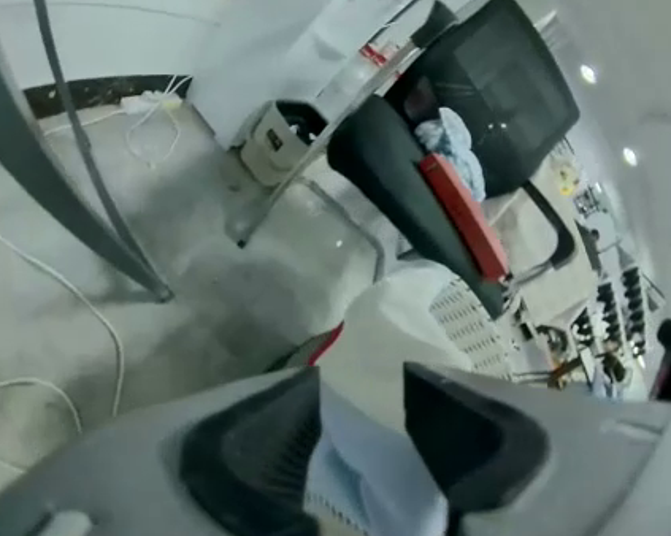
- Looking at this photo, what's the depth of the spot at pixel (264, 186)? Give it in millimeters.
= 703
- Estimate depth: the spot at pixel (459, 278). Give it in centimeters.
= 35.8
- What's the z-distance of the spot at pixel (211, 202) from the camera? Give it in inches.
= 22.6
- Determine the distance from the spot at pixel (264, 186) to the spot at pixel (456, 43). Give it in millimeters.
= 664
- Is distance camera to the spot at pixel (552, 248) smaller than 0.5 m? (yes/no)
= No
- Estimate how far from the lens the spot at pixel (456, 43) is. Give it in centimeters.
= 39.1
